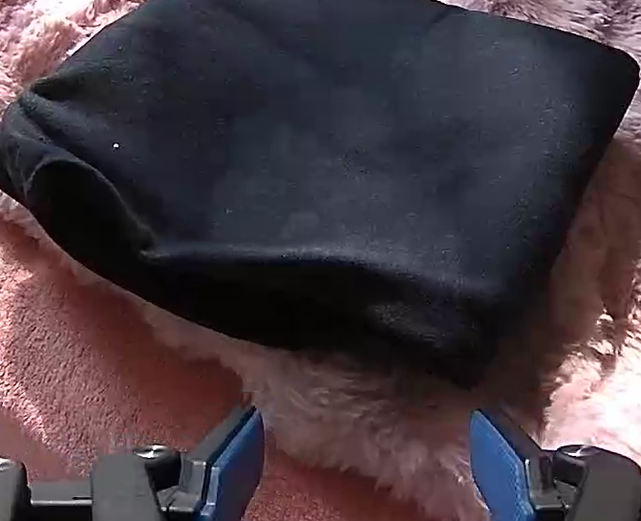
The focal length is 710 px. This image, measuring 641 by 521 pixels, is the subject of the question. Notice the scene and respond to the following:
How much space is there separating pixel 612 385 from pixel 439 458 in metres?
0.072

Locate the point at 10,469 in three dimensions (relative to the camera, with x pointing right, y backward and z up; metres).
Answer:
(-0.045, -0.095, -0.030)

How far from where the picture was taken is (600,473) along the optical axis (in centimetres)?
9.4

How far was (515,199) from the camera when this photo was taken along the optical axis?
23.8cm

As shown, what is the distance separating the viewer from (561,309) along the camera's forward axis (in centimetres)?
24.7

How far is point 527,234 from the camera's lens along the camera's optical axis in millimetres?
229

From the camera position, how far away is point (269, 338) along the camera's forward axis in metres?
0.224

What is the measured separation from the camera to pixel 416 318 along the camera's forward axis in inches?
8.32

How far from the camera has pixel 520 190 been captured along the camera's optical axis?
0.788 feet

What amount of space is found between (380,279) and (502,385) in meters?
0.056

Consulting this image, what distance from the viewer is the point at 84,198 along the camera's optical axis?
0.236 m

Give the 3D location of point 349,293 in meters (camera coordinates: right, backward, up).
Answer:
(0.009, -0.216, -0.010)
